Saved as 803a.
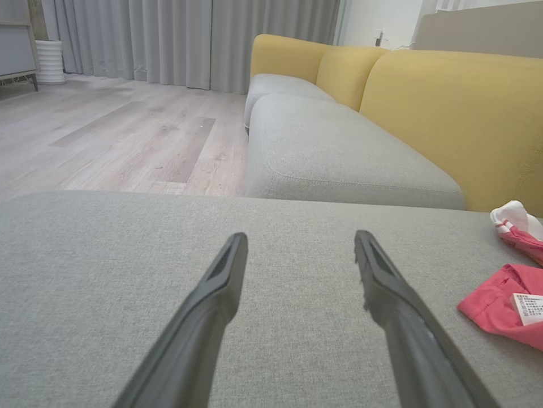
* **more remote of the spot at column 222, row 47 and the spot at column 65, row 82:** spot at column 222, row 47
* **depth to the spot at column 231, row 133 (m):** 2.04
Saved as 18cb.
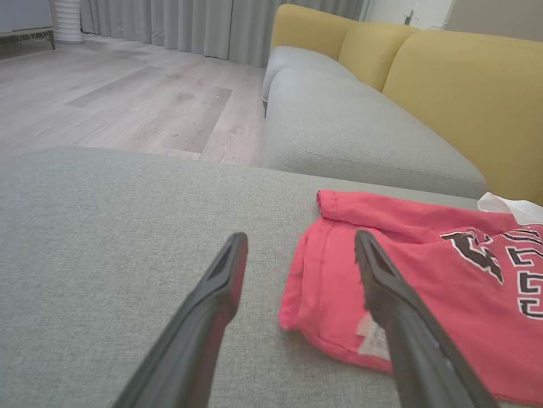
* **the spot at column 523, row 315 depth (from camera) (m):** 0.22
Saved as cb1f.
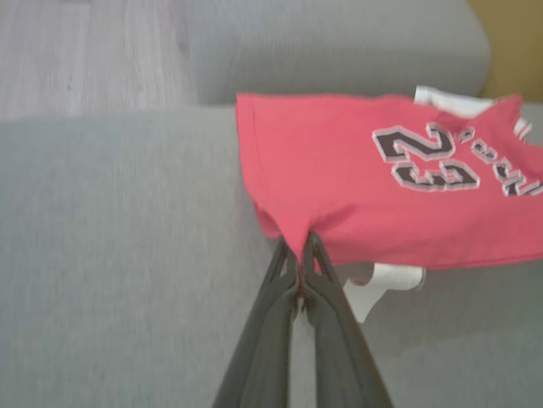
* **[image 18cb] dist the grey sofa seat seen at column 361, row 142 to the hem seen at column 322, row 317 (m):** 0.54
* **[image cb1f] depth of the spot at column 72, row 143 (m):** 0.23
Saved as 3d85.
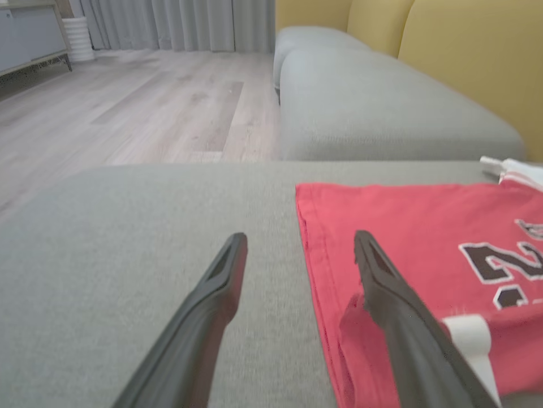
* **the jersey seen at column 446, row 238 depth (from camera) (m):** 0.25
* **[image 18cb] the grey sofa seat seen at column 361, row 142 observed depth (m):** 0.65
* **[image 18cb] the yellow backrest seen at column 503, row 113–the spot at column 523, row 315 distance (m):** 0.72
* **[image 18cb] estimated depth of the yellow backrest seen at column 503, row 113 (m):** 0.70
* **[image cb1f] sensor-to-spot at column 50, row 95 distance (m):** 0.67
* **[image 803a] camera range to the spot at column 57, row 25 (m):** 3.17
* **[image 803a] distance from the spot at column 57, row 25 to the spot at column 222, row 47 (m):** 1.78
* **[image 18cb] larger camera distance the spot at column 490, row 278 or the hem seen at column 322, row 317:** spot at column 490, row 278
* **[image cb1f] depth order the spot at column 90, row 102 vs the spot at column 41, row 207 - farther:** spot at column 90, row 102
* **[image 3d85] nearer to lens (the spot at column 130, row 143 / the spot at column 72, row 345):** spot at column 72, row 345
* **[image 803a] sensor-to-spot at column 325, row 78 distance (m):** 2.37
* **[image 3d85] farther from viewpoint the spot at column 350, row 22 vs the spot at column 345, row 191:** spot at column 350, row 22
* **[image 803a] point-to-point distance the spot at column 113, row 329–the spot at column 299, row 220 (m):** 0.24
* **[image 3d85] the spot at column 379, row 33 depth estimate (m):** 1.62
